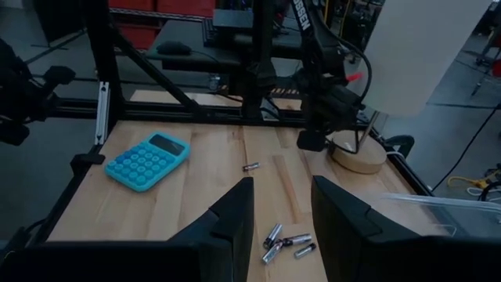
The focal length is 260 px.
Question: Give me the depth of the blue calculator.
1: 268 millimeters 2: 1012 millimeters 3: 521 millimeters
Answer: 3

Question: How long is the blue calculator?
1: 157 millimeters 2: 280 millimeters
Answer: 1

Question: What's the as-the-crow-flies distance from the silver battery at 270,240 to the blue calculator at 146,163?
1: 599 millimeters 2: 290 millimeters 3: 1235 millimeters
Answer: 2

